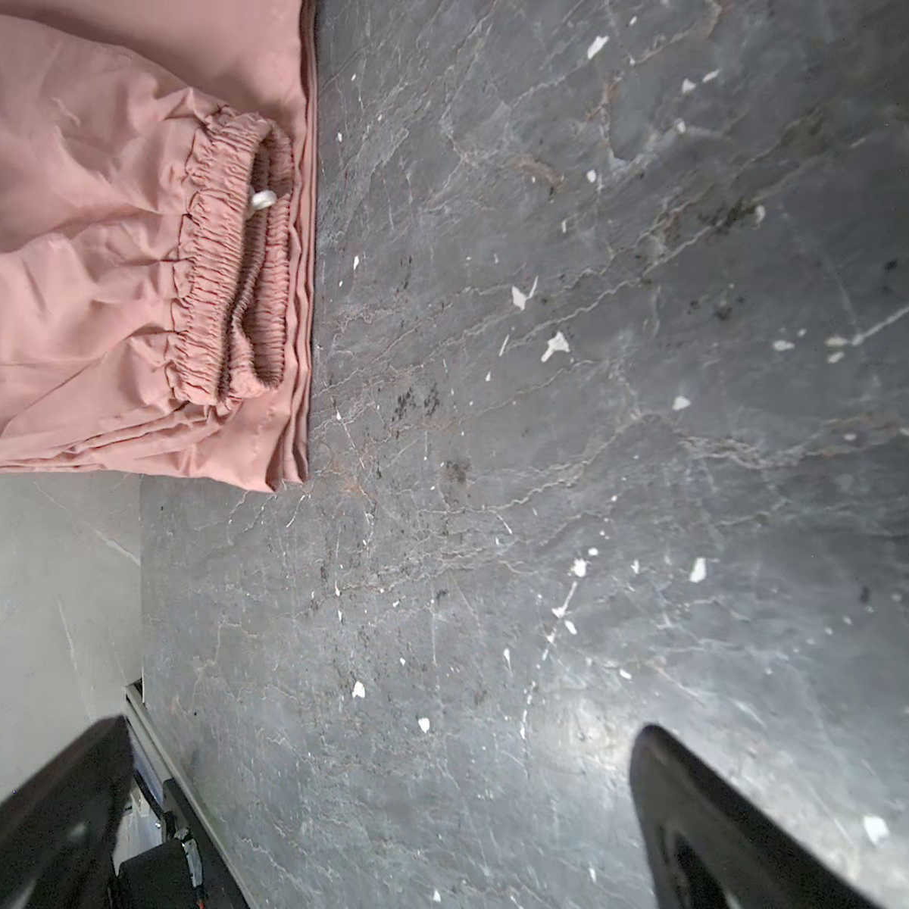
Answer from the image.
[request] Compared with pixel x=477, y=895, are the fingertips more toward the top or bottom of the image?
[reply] Top
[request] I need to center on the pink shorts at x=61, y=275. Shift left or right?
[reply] Left
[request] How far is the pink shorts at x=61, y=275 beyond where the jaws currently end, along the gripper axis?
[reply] 0.248 meters
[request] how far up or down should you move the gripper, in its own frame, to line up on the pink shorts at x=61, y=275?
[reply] 0.041 meters up
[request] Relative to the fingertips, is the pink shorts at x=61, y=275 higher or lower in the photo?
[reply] Higher
